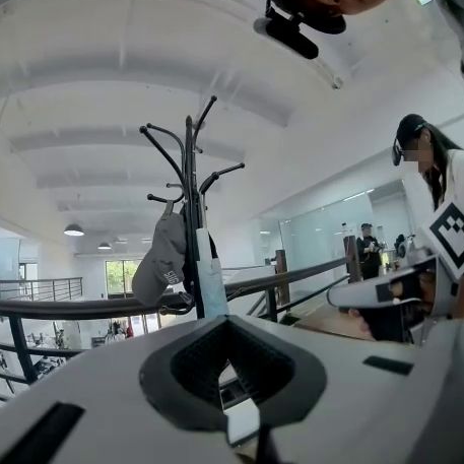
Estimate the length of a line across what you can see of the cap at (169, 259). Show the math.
Actual size ≈ 9.3 cm
Opposite edges: (149, 250), (183, 265)
Apparent size = √((183 - 149)² + (265 - 250)²) = 37 px
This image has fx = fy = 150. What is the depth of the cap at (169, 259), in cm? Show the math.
Depth = focal length × actual size / apparent size = 150 × 9.3 / 37 = 37.7 cm
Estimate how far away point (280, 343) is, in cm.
6.2
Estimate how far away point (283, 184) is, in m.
2.86
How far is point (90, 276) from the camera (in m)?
4.56
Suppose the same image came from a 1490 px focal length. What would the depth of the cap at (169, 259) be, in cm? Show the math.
Depth = focal length × actual size / apparent size = 1490 × 9.3 / 37 = 374.5 cm
